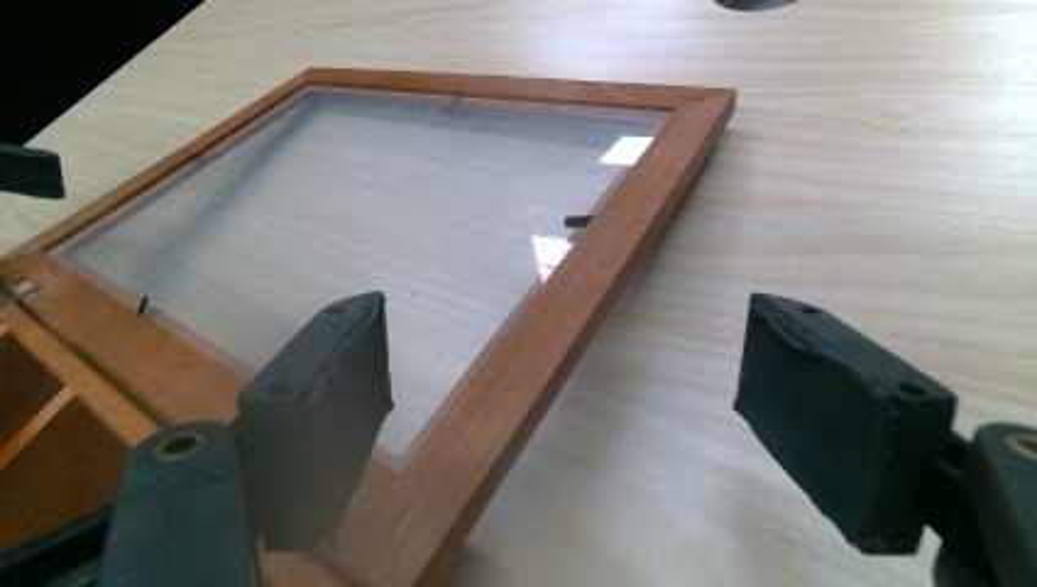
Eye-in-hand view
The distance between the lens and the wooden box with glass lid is 8.7 in.
